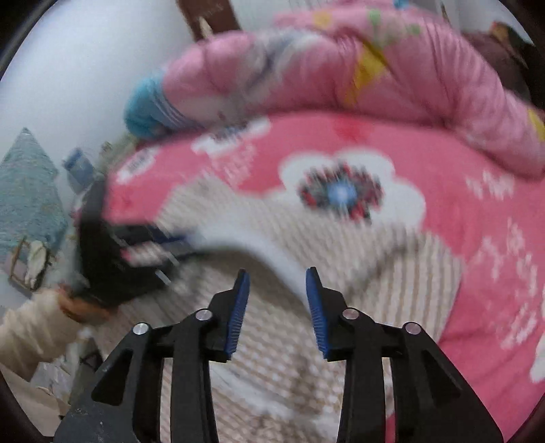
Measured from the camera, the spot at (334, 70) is 371 mm away.
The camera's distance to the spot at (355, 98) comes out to 407 mm.
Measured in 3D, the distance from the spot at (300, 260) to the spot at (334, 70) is 431 mm.
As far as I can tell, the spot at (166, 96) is 529 mm from the camera.
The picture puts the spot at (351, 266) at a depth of 193 mm.
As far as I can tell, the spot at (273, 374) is 149 mm from the camera.
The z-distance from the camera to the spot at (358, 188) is 302 mm.
